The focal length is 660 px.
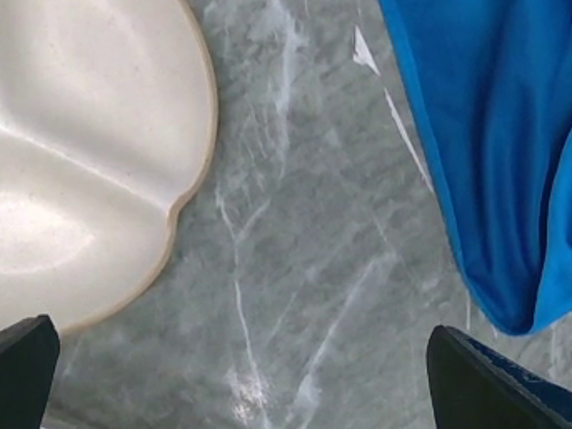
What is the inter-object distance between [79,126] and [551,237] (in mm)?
253

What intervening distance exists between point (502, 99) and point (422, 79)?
4.8 centimetres

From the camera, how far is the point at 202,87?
314mm

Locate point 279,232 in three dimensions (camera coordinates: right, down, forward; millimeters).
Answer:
(-4, 10, 359)

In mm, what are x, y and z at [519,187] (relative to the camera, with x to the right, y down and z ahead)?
(124, -14, 351)

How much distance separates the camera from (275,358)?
1.185 ft

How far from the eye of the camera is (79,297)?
0.313 meters

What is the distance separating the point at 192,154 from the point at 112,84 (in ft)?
0.176

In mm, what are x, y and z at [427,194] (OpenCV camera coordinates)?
(79, -11, 371)

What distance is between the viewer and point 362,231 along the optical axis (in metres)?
0.366

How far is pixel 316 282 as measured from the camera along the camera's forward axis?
363 mm

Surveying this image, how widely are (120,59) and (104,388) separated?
6.80 inches

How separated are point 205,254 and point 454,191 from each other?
0.143 meters

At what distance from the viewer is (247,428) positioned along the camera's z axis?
14.18 inches

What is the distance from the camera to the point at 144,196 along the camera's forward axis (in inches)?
12.34

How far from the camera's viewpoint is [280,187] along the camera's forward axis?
0.358 meters

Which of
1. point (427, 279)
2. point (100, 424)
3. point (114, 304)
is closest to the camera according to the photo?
point (114, 304)

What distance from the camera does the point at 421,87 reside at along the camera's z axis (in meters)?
0.367

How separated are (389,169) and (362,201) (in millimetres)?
23

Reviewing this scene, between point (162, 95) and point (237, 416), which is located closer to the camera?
point (162, 95)

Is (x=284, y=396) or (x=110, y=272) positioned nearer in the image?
(x=110, y=272)

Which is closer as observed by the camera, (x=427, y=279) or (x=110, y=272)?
(x=110, y=272)

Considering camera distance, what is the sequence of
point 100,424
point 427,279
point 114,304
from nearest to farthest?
point 114,304, point 100,424, point 427,279
